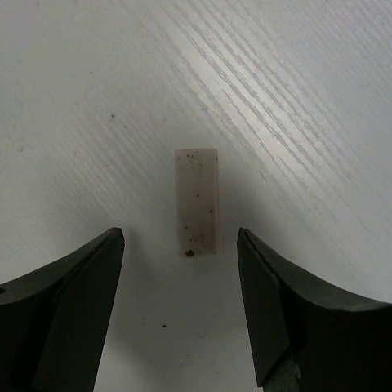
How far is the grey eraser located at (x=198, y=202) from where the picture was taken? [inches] about 6.2 in
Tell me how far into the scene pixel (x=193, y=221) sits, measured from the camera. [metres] about 0.161 m
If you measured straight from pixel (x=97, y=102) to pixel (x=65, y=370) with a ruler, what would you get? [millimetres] about 125 mm
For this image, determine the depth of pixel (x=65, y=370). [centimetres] about 8.3 cm
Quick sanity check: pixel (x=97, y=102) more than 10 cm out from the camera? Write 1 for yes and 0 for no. 1
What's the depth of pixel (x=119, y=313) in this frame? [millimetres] about 181 mm
